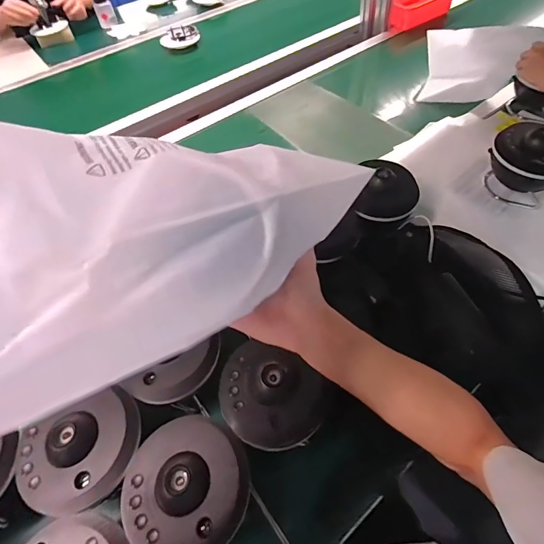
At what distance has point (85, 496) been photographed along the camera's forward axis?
429 millimetres

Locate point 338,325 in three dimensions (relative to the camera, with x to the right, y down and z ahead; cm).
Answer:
(6.8, 5.1, 38.8)

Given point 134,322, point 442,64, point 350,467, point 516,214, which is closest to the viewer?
point 134,322

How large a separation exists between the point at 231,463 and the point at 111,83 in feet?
4.078

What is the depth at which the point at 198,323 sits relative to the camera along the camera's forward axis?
0.255 meters

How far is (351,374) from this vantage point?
0.399 m

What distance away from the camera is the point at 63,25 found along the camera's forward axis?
1.220 meters

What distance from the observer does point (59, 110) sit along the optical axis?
47.89 inches

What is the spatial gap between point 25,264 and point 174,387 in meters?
0.336

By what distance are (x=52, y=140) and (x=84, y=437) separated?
33.6cm

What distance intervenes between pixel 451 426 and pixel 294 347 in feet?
0.591

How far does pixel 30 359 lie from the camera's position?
0.190 metres

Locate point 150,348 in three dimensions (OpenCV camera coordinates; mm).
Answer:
(-72, 44, 238)

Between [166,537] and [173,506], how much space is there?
0.023 m

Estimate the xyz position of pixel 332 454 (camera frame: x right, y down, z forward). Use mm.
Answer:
(81, 236, 537)

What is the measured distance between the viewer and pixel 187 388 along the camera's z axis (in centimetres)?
49.3

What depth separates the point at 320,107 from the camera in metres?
0.904

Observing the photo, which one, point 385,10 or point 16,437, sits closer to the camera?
point 16,437

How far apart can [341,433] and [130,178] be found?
0.443 m

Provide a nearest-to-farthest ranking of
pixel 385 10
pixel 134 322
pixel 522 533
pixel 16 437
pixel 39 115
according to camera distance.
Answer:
pixel 134 322 → pixel 522 533 → pixel 16 437 → pixel 385 10 → pixel 39 115

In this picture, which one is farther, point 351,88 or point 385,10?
point 351,88

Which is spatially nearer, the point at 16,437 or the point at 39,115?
the point at 16,437

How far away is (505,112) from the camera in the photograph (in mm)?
833
